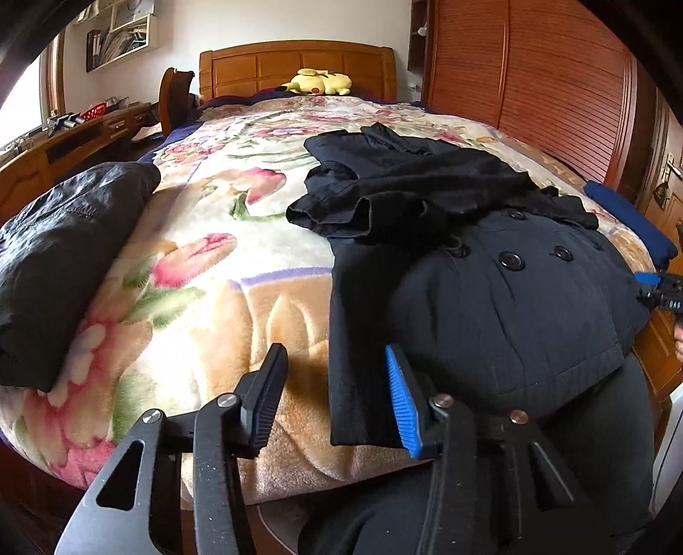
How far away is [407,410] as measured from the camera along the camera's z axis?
0.076 meters

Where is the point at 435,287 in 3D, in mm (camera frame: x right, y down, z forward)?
(65, 0, 163)

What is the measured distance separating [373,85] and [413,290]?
6.849 feet

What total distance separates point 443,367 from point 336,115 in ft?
4.099

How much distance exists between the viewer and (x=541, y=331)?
136 mm

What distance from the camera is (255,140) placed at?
56.7cm

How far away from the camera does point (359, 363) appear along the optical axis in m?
0.114

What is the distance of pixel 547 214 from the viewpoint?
0.289 metres

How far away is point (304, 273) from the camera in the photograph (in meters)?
0.176

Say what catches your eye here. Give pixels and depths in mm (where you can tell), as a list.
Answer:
- black double-breasted coat [490, 273]: 177 mm
- floral blanket [205, 264]: 194 mm
- wooden wardrobe [554, 85]
- folded black garment [55, 264]
- yellow plush toy [319, 81]: 1314 mm
- desk [64, 141]

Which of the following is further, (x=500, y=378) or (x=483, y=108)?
(x=483, y=108)

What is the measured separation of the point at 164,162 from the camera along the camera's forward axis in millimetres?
507

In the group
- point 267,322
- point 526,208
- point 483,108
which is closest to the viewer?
point 267,322

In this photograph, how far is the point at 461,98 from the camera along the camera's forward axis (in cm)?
114.6

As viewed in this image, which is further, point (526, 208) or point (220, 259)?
point (526, 208)

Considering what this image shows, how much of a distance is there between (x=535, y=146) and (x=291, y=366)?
132.6 cm

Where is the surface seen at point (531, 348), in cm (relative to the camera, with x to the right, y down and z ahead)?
(12.3, 3.9, 12.7)

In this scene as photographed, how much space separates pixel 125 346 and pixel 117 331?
0.87 inches
